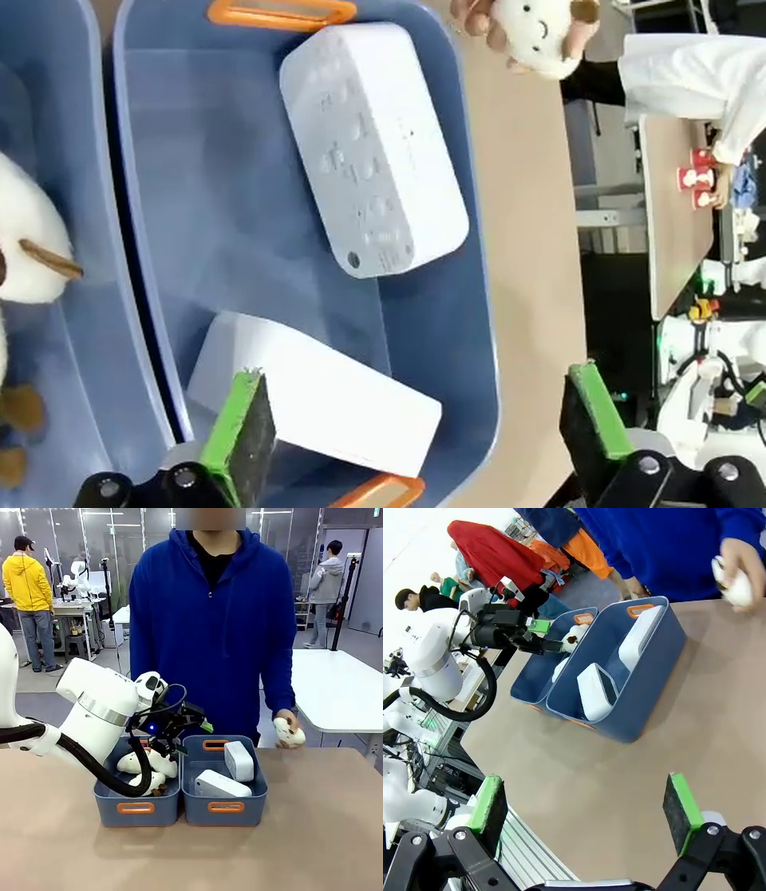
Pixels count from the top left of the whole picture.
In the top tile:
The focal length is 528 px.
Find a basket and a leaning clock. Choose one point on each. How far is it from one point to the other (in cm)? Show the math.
Basket: pixel (232, 248), depth ≈ 27.8 cm
Leaning clock: pixel (370, 148), depth ≈ 26.6 cm
Offset across the image ≈ 9.3 cm
Depth offset = 27.8 − 26.6 = 1.2 cm
Straight-line distance = √(offset across the image² + depth offset²) = √(9.3² + 1.2²) = 9.4 cm
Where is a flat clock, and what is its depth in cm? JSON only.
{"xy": [317, 398], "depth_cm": 22.5}
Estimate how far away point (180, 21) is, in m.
0.214
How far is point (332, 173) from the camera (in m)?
0.291
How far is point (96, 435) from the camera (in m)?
0.210
